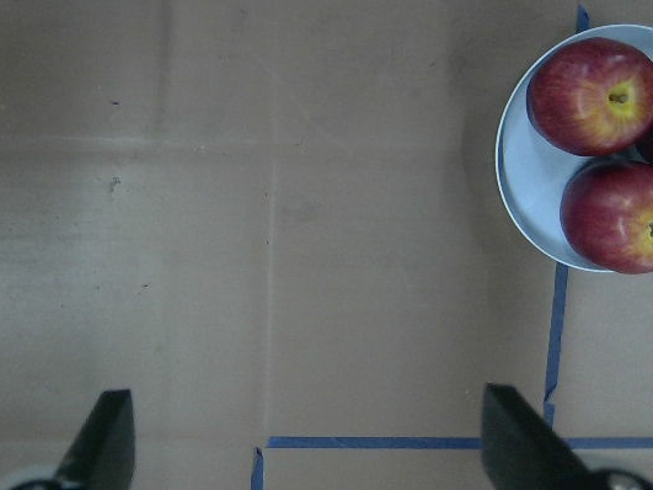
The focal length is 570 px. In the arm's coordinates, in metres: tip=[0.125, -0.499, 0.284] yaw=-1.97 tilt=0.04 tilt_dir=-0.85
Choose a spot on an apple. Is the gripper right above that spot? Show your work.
Apple: at (592, 92)
Going straight down, the gripper lands at: (273, 247)
Error right in the image ≈ 0.204 m
Error up in the image ≈ 0.108 m
Image right, in the arm's axes = (cos(yaw), sin(yaw)) = (cos(-1.97), sin(-1.97)) = (-0.389, -0.921)
Image up, in the arm's axes = (-sin(yaw), cos(yaw)) = (0.921, -0.389)
Move = error right × image right + error up × image up = 0.204 × (-0.389, -0.921) + 0.108 × (0.921, -0.389) = (0.020, -0.230) m
Goal = tip + move = (0.125, -0.499) + (0.020, -0.230) = (0.145, -0.729) m
Distance to move = √(0.020² + (-0.230)²) = 0.231 m
Lined up (within 0.02 m)? 0.231 ≥ 0.02, so no
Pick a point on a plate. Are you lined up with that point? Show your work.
Plate: at (534, 170)
Going straight down, the gripper lands at: (273, 247)
Error right in the image ≈ 0.200 m
Error up in the image ≈ 0.057 m
Image right, in the arm's axes = (cos(yaw), sin(yaw)) = (cos(-1.97), sin(-1.97)) = (-0.389, -0.921)
Image up, in the arm's axes = (-sin(yaw), cos(yaw)) = (0.921, -0.389)
Move = error right × image right + error up × image up = 0.200 × (-0.389, -0.921) + 0.057 × (0.921, -0.389) = (-0.025, -0.206) m
Goal = tip + move = (0.125, -0.499) + (-0.025, -0.206) = (0.100, -0.705) m
Distance to move = √((-0.025)² + (-0.206)²) = 0.208 m
Lined up (within 0.02 m)? 0.208 ≥ 0.02, so no
